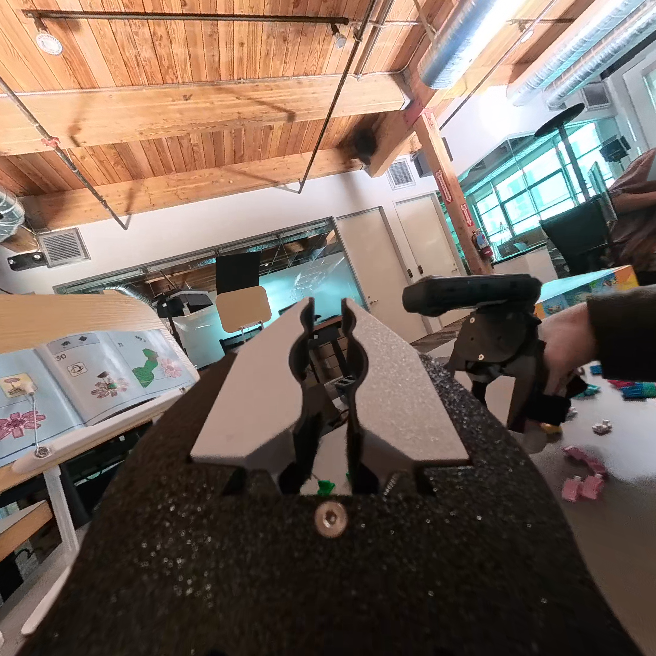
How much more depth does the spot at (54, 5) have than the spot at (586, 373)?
Approximately 56.7 in
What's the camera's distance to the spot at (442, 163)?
Approximately 139.0 in
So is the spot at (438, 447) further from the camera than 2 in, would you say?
Yep
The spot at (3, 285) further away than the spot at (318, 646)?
Yep
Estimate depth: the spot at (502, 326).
Approximately 9.3 in
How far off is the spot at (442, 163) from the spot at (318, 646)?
Approximately 171.6 in
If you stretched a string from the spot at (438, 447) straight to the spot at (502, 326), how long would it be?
Approximately 8.4 in
